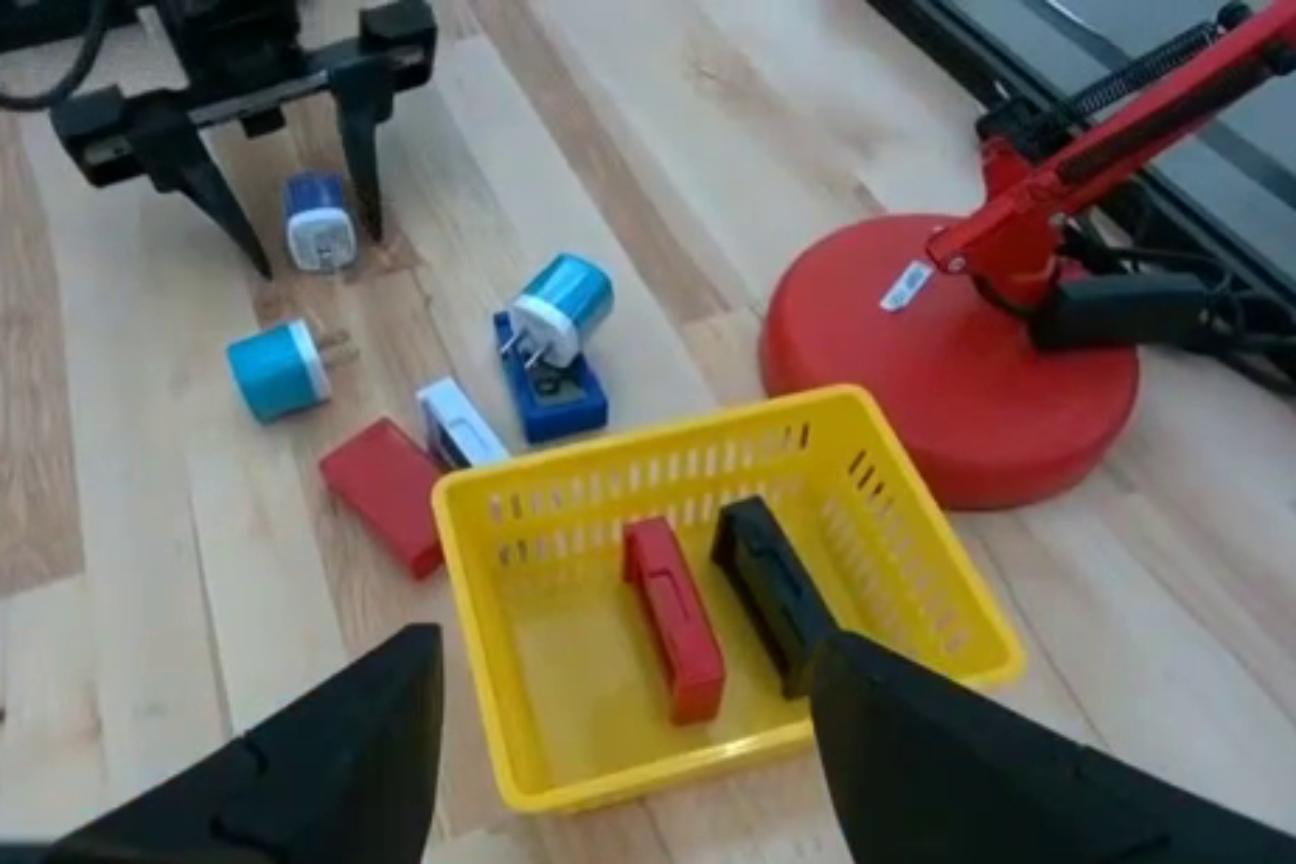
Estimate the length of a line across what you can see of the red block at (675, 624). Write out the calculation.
Actual size ≈ 6.8 cm
Opposite edges: (642, 523), (707, 720)
Apparent size = √((707 − 642)² + (720 − 523)²) = 207 px
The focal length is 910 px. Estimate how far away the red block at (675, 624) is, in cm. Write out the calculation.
Distance = focal length × actual size ÷ apparent size = 910 × 6.8 ÷ 207 = 29.9 cm
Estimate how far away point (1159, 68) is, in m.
0.303
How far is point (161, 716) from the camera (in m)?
0.317
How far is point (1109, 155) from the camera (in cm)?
30.7
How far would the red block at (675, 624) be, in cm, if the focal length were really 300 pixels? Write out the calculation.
Distance = focal length × actual size ÷ apparent size = 300 × 6.8 ÷ 207 = 9.9 cm
